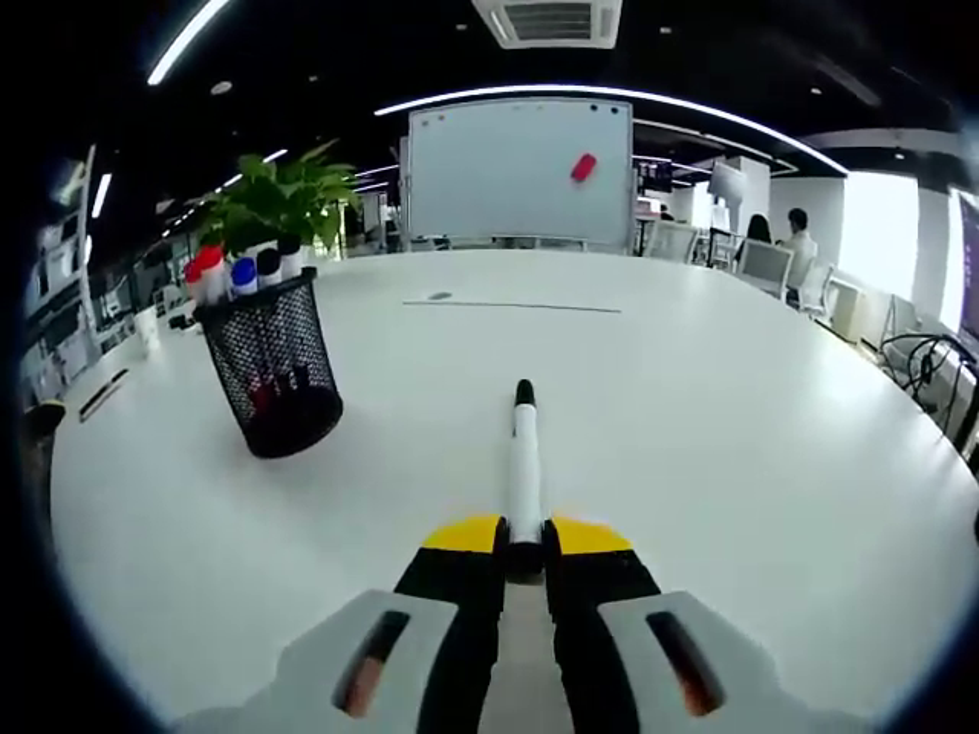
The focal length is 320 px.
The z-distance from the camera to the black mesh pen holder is 0.137 metres.
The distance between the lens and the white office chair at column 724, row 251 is 2.727 metres.
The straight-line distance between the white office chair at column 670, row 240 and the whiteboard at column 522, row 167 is 1.549 metres.
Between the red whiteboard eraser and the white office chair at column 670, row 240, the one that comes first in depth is the red whiteboard eraser.
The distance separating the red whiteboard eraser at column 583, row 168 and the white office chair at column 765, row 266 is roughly 1.859 metres.
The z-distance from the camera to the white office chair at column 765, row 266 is 1.798 metres.
